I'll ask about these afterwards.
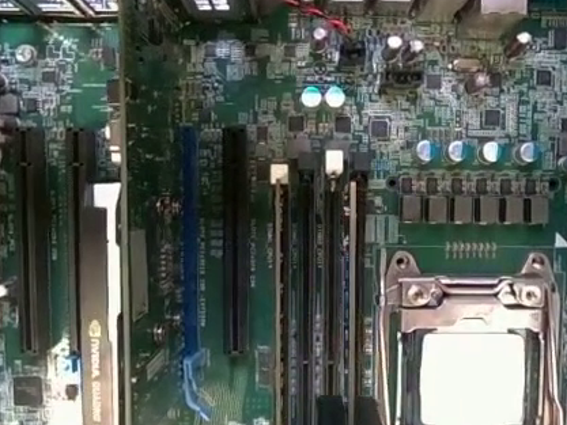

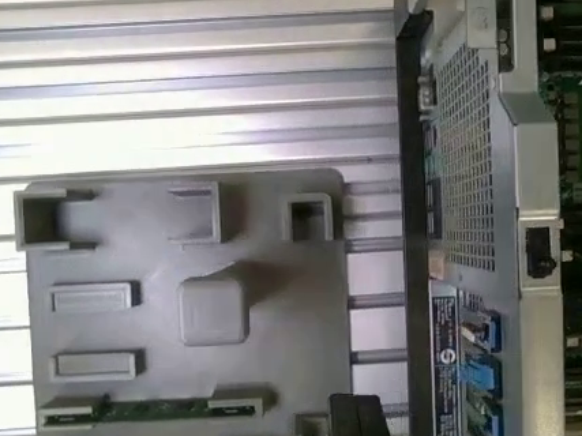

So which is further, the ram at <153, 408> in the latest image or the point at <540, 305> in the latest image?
the ram at <153, 408> in the latest image
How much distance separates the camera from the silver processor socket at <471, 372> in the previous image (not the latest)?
approximately 8.2 in
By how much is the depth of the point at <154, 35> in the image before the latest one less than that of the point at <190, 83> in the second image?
8.2 in
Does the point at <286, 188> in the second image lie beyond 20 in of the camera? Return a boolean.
false
